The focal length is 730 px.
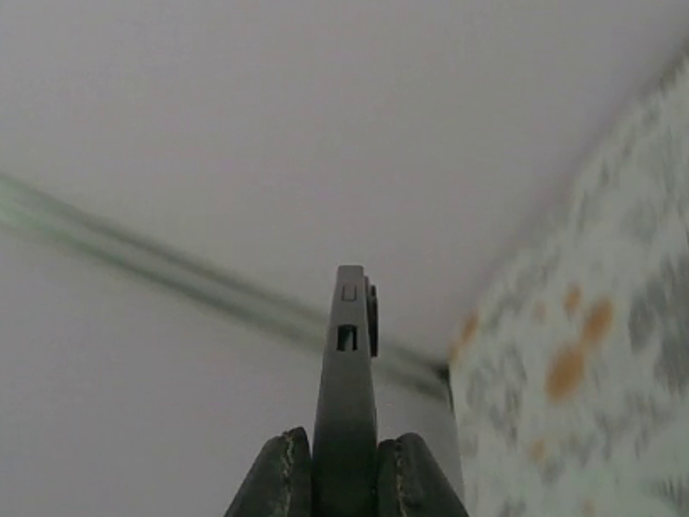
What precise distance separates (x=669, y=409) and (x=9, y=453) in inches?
15.24

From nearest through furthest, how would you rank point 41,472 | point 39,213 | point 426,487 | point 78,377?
point 426,487
point 41,472
point 78,377
point 39,213

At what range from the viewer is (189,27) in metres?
0.522

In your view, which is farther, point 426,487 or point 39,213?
point 39,213

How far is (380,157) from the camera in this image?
581mm

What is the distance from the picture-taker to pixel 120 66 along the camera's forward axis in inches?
21.27

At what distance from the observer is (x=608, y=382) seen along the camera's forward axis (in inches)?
17.30

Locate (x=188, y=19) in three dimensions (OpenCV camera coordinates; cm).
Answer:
(-11.4, -17.4, 51.8)

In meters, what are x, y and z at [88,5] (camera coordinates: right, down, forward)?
(-0.185, -0.182, 0.512)

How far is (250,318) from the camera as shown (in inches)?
25.49

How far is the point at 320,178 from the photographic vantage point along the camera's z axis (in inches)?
23.38

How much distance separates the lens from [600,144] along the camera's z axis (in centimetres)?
56.3

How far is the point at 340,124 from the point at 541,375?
9.32 inches

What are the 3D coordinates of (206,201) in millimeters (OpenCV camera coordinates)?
(-116, -48, 610)

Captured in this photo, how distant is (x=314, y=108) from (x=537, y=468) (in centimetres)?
29.9

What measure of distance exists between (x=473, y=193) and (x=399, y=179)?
0.203 feet

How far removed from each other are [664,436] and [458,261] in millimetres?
278

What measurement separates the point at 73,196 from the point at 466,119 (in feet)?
1.088

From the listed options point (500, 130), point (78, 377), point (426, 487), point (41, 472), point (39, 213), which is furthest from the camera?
point (39, 213)

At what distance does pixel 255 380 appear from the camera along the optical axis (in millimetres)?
605

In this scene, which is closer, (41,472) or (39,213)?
(41,472)

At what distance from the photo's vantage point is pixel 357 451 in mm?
91

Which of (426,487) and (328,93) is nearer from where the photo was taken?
(426,487)
